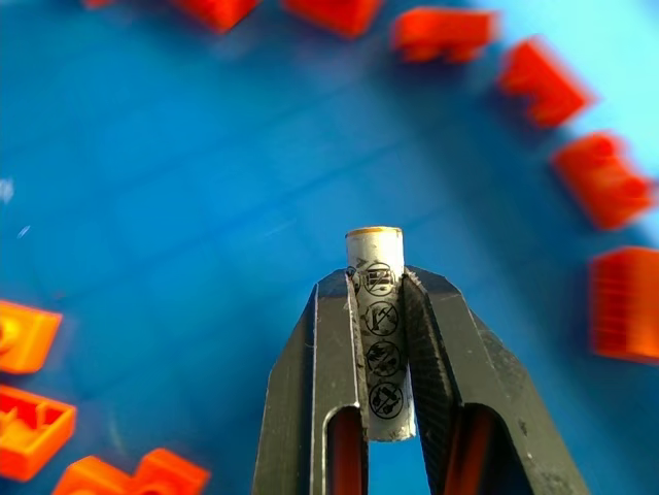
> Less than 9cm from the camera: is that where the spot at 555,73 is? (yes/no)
No
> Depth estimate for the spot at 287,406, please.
~6.1cm
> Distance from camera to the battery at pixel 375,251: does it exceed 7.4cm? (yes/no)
Yes
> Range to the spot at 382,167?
~13.2cm
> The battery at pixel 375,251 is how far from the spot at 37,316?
~9.1cm
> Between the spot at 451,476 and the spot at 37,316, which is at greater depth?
The spot at 37,316
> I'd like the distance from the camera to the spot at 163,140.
~12.9cm
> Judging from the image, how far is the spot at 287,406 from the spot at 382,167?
~9.1cm
